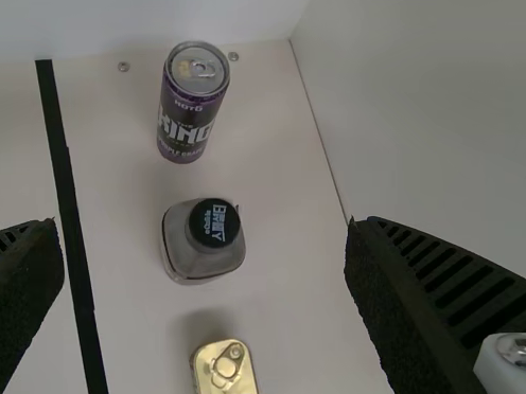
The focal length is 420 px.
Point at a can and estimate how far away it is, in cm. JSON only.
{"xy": [196, 74], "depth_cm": 34.8}
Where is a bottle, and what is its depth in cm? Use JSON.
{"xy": [204, 240], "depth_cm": 29.7}
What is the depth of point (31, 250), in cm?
9.8
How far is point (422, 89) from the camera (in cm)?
36.1
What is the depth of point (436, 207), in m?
0.371
